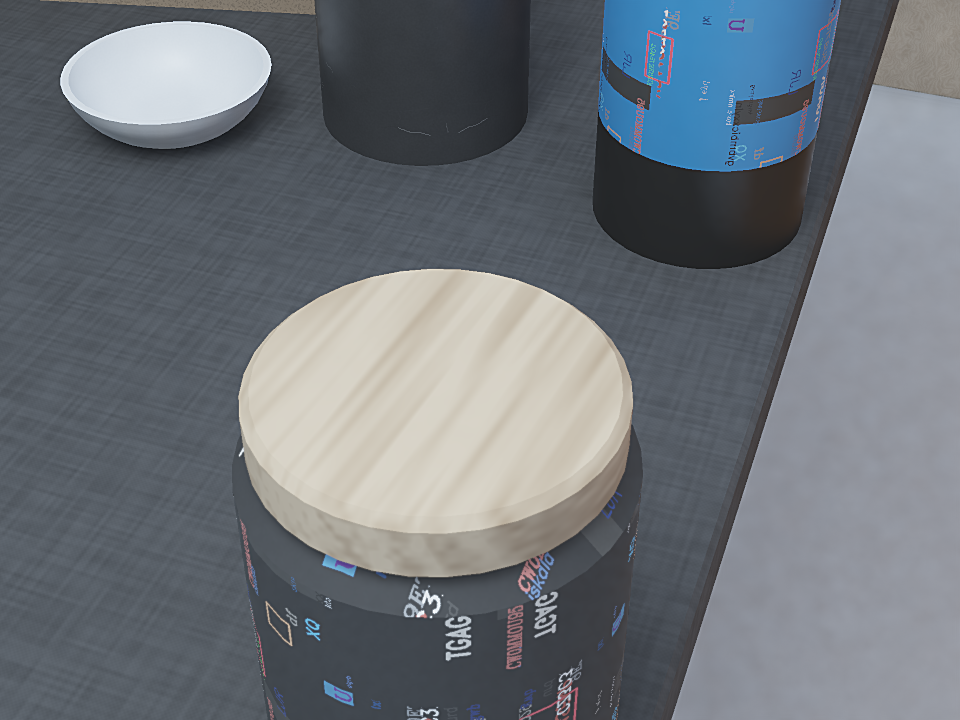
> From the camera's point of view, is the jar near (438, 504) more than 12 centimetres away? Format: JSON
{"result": true}
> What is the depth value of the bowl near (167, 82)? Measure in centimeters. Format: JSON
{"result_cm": 58.6}
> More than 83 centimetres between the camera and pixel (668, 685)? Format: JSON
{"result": false}
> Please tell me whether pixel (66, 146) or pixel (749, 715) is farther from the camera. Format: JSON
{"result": "pixel (749, 715)"}
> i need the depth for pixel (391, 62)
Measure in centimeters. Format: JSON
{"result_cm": 52.2}
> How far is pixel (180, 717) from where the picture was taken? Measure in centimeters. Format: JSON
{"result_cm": 35.7}
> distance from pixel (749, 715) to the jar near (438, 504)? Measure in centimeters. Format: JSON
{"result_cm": 97.3}
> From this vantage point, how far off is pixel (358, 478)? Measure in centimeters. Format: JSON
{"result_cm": 24.9}
